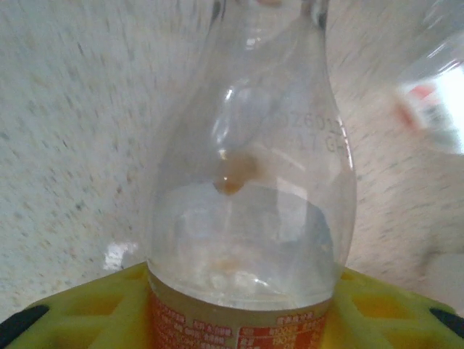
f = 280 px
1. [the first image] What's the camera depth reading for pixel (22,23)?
About 15.8 centimetres.
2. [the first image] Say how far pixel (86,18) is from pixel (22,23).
About 3.6 centimetres, straight-line.
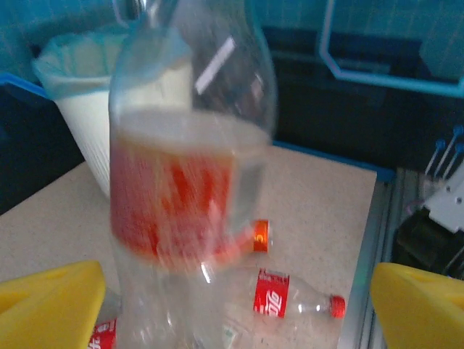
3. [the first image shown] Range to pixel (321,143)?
Approximately 19.0 centimetres.
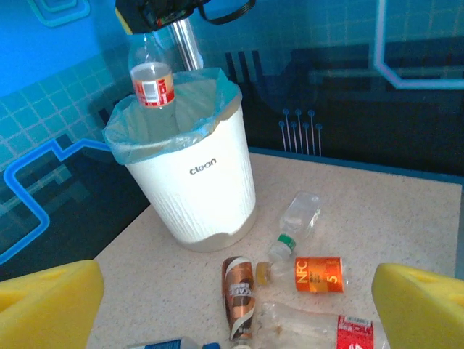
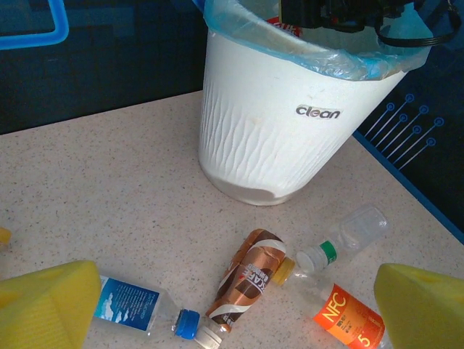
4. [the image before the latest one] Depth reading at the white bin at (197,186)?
49.8 centimetres or so.
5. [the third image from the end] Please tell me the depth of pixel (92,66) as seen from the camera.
Around 58.6 centimetres.
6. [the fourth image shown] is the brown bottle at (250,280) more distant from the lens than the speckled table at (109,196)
No
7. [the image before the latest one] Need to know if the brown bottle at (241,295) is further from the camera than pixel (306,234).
No
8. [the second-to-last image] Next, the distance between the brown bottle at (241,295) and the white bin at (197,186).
I get 19.8 centimetres.
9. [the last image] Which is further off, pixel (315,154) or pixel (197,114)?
My answer is pixel (197,114).
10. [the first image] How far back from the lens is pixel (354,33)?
It's about 17.9 centimetres away.
